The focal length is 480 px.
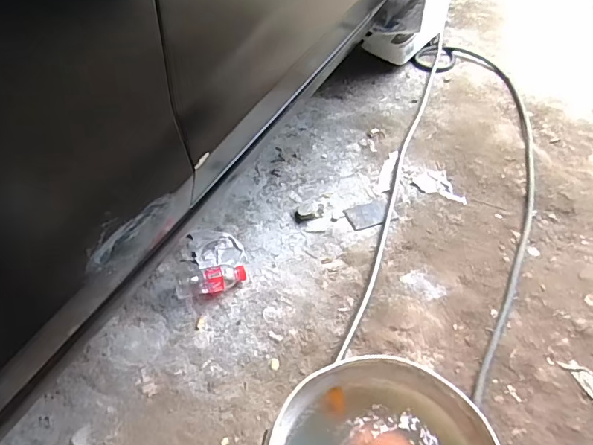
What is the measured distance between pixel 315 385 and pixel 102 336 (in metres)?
0.473

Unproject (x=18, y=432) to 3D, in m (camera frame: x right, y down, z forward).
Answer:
(-0.454, 0.344, 0.764)

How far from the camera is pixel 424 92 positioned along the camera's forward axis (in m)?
1.455

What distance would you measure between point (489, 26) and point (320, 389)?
5.447 ft

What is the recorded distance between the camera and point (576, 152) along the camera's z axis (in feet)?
4.200

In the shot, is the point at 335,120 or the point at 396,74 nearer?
the point at 335,120

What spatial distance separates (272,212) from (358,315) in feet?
1.069

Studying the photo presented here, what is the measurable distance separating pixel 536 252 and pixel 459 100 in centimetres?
59.1

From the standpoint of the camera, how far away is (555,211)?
112.6cm

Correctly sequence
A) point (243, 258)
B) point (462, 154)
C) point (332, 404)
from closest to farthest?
point (332, 404), point (243, 258), point (462, 154)

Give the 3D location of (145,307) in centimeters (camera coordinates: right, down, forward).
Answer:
(-29.3, 16.5, 91.2)

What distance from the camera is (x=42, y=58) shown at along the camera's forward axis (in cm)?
81.6

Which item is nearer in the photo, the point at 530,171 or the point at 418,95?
the point at 530,171

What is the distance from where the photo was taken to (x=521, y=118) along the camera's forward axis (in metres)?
1.370

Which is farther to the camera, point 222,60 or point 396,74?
point 396,74

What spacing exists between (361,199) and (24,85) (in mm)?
728

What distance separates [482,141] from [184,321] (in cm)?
92.4

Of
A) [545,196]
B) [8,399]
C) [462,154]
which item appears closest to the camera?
[8,399]

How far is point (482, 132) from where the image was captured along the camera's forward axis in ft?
4.375

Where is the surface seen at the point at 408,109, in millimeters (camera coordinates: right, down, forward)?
(324, -330, 1393)

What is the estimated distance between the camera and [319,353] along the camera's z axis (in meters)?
0.861

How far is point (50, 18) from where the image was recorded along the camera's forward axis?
805 mm

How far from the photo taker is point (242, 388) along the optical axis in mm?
826
